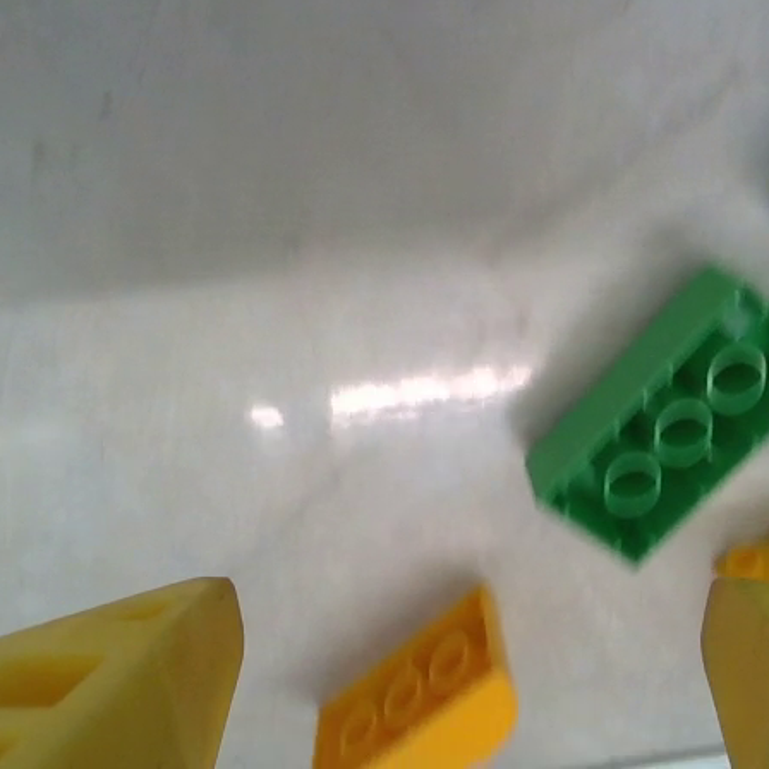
Input: Which direction, left or right, in the image should the orange brick at (416, 701) be carried to place it onto the green brick at (680, 412)?
Output: right
Input: The green brick at (680, 412) would end up on which side, left or right, if the picture were turned through 360°?
Output: right
